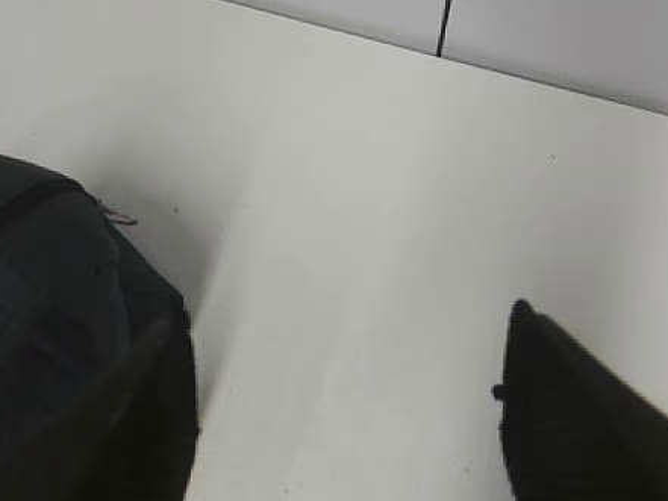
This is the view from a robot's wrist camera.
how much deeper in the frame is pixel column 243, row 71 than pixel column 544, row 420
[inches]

18.9

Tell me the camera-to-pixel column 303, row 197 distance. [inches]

21.6

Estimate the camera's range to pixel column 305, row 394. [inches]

19.9

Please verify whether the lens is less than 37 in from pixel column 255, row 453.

yes

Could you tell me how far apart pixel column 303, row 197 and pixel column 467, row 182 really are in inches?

4.8

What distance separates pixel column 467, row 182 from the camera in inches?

21.4

